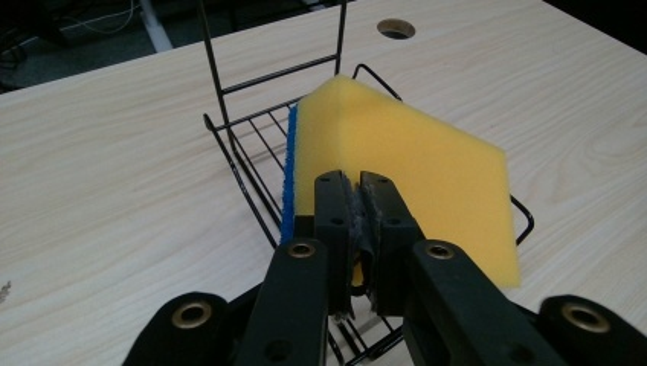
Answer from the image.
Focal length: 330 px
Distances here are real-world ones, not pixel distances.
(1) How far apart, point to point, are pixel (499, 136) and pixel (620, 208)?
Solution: about 112 millimeters
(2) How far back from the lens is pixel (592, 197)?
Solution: about 281 millimeters
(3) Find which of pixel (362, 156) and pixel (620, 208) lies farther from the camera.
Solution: pixel (620, 208)
